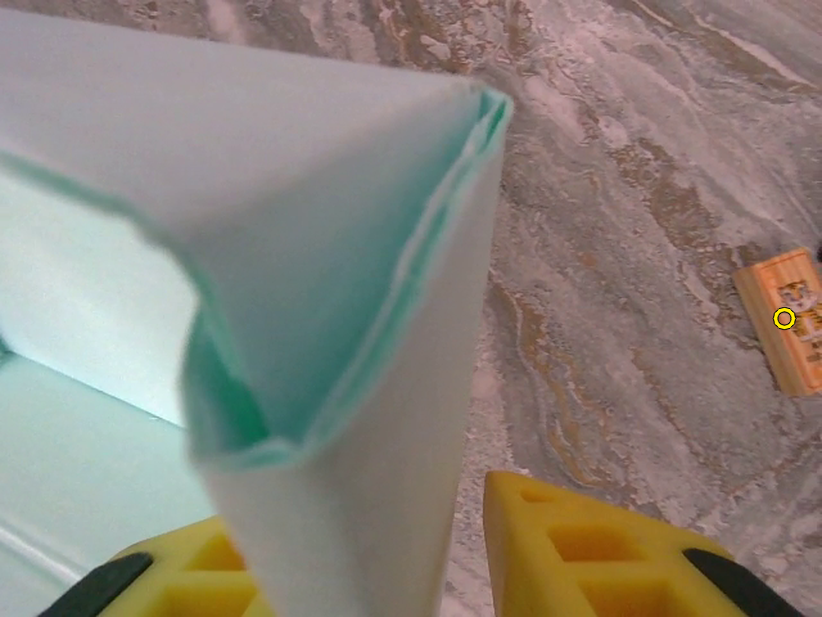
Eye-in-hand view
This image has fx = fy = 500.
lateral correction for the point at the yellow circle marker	Right.
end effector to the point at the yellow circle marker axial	124 mm.
